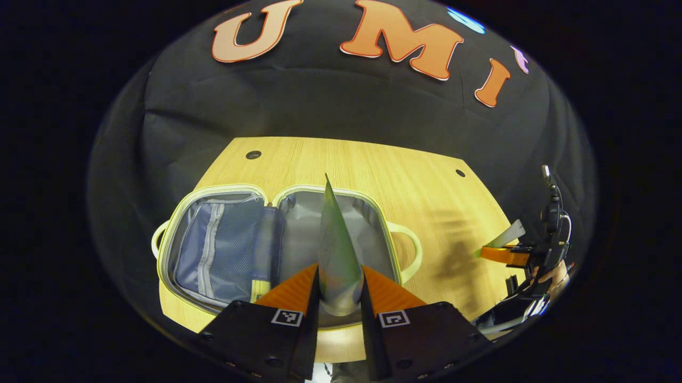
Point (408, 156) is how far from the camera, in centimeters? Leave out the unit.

67.4

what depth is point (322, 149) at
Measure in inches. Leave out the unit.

24.2

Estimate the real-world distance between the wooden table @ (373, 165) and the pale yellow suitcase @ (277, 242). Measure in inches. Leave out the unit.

17.2

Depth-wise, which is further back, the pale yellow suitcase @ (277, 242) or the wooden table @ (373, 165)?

wooden table

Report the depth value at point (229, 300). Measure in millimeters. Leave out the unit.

183

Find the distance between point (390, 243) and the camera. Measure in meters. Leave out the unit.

0.284

